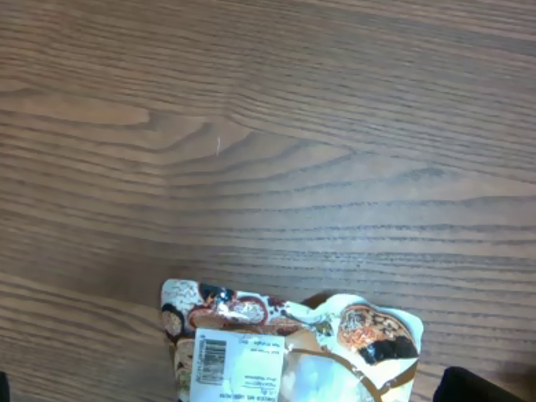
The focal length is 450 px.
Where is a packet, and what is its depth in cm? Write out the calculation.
Pixel: (293, 372)
Endpoints: (176, 377), (412, 377)
Size in pixels = 412 - 176 = 236 px
True size ≈ 13.5 cm
Depth = focal length · true size / size in pixels = 450 · 13.5 / 236 = 25.7 cm
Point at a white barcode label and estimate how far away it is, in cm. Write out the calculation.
Pixel: (238, 358)
Endpoints: (192, 365), (281, 374)
Size in pixels = √((281 - 192)² + (374 - 365)²) = 89 px
True size ≈ 4.8 cm
Depth = focal length · true size / size in pixels = 450 · 4.8 / 89 = 24.3 cm
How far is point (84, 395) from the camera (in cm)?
27.5
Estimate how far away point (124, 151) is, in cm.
28.3
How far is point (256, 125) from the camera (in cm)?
28.0
